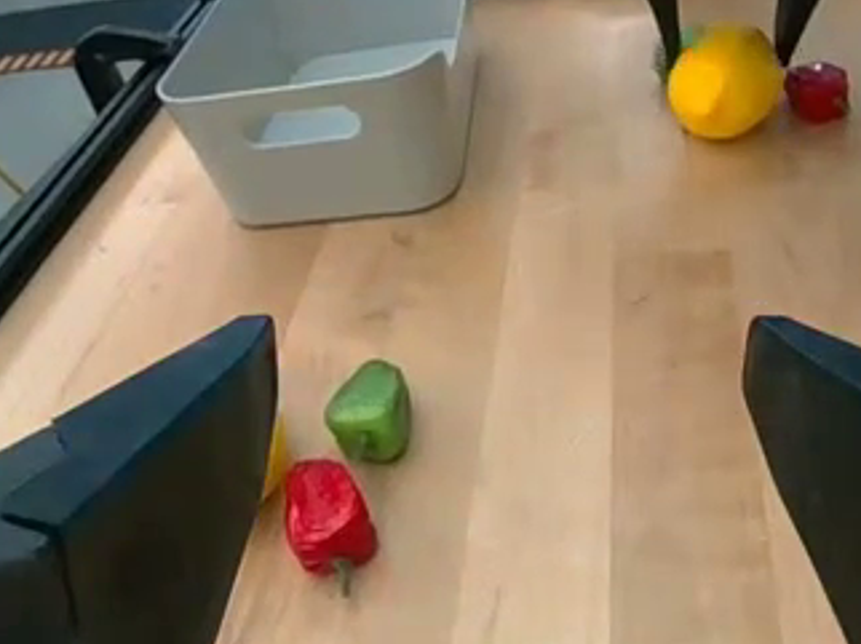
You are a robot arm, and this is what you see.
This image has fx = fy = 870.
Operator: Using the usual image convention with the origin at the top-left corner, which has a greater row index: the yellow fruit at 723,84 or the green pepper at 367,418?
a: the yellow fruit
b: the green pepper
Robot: b: the green pepper
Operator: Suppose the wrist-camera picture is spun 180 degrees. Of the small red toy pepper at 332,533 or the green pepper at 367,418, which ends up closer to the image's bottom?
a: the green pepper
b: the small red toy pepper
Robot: a: the green pepper
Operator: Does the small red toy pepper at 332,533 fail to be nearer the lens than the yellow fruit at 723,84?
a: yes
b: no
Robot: b: no
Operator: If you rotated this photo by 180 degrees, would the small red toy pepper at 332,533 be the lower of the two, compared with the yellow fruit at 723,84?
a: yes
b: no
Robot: b: no
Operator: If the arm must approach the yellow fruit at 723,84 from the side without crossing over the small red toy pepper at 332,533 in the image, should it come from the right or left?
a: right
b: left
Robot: a: right
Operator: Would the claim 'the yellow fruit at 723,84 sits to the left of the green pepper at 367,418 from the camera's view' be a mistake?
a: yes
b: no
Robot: a: yes
